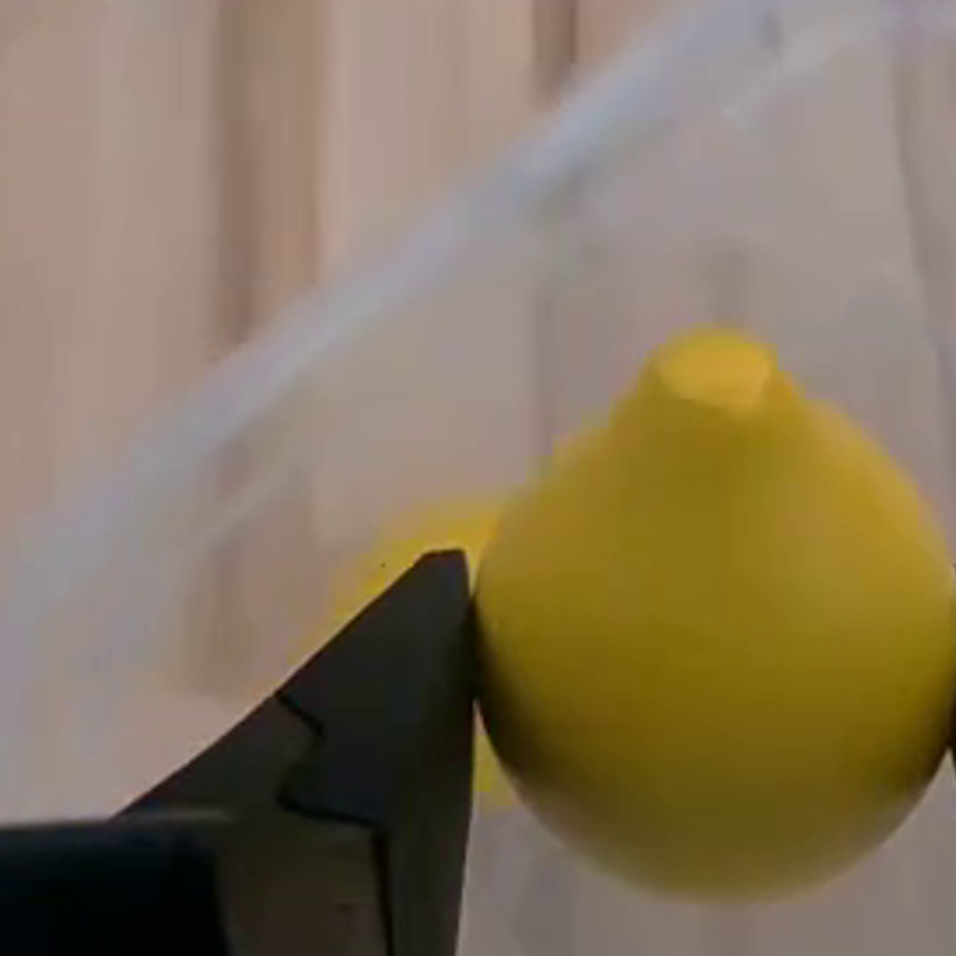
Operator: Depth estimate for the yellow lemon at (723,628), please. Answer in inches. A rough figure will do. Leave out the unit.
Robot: 3
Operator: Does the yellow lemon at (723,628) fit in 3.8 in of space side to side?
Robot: Yes.
